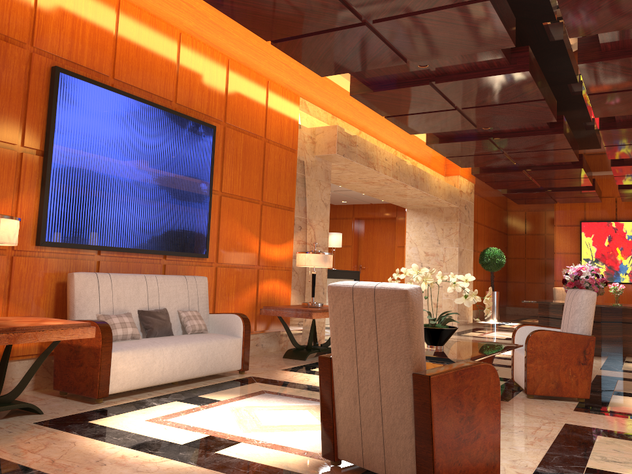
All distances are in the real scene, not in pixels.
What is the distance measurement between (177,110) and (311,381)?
9.91 ft

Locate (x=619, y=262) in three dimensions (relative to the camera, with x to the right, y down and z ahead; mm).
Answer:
(8340, 704, 15918)

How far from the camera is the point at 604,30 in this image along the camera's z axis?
202 inches

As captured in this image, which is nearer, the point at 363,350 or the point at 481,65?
the point at 363,350

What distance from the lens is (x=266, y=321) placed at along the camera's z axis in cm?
728

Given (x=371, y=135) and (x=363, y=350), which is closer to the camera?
(x=363, y=350)

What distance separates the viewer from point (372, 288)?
9.05 ft

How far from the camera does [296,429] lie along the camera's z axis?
376 centimetres

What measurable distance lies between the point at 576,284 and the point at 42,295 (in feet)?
24.9

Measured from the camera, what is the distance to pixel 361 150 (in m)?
8.95

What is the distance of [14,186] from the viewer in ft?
14.4

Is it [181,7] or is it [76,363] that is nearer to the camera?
[76,363]

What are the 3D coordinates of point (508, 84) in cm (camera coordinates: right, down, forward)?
(222, -176, 664)

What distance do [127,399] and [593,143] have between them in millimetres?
11767

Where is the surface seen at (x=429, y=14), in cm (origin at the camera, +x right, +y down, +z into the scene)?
(99, -193, 496)

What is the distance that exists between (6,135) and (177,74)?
204 cm

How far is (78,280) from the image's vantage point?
4594mm

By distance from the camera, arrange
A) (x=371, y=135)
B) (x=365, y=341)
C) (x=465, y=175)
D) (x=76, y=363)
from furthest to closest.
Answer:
(x=465, y=175) → (x=371, y=135) → (x=76, y=363) → (x=365, y=341)

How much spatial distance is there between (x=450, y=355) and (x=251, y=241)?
3587 mm

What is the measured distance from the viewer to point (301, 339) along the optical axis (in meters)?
8.09

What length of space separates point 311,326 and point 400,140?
560 cm

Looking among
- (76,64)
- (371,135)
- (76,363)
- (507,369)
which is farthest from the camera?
(371,135)

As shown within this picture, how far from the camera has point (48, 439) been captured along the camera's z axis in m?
3.33
